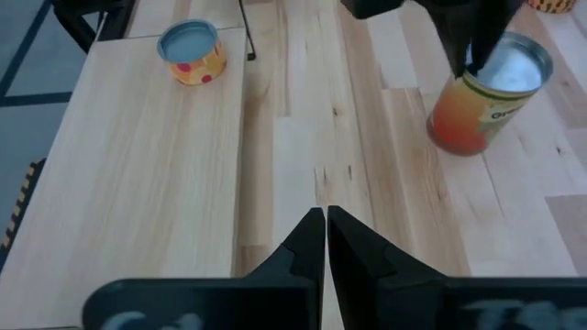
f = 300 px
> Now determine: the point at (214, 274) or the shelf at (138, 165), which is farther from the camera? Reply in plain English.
Of the point at (214, 274) and the shelf at (138, 165), the camera is farther from the shelf at (138, 165).
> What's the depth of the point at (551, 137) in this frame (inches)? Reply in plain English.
From where the picture was taken, the point at (551, 137) is about 12 inches away.
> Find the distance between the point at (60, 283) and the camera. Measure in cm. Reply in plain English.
From the lens, the point at (60, 283) is about 24 centimeters away.
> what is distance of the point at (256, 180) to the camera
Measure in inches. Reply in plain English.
The point at (256, 180) is at a depth of 12 inches.
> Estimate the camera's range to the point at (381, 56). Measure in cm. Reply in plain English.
The point at (381, 56) has a depth from the camera of 38 centimeters.
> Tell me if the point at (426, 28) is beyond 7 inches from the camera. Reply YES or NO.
YES
